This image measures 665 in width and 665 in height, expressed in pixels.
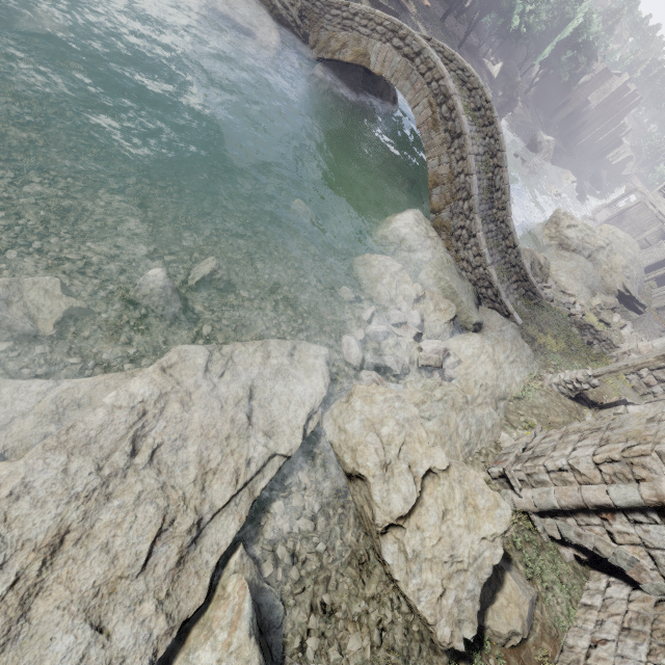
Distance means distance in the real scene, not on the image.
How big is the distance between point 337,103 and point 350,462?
1692 centimetres

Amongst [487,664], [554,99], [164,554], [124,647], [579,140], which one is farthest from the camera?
[579,140]

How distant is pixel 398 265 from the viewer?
11.9 metres

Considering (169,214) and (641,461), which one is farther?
(169,214)

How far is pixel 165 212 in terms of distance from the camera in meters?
9.03

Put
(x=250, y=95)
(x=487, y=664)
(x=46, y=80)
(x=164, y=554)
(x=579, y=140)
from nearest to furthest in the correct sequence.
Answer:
(x=164, y=554) < (x=487, y=664) < (x=46, y=80) < (x=250, y=95) < (x=579, y=140)

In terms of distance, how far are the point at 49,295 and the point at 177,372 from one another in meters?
2.85

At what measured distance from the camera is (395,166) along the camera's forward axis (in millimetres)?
18312

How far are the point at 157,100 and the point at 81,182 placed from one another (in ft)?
16.0

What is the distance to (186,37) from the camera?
12859mm

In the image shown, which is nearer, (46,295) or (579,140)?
(46,295)

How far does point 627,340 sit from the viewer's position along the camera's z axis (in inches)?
730

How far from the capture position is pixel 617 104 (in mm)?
66312

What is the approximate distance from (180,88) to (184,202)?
545cm

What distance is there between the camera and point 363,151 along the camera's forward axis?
17109mm

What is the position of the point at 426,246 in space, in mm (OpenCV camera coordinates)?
(3869, -3527, 13680)

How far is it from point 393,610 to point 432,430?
3.95m

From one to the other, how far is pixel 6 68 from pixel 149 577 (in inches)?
486

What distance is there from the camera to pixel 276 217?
37.0 feet

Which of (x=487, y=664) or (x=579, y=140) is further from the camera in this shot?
(x=579, y=140)

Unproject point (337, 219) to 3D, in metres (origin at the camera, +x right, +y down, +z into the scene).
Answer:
(0.18, -4.42, 13.02)

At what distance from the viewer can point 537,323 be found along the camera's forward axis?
15.1 meters

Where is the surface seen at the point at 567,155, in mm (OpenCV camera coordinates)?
(50697, -38163, 71625)
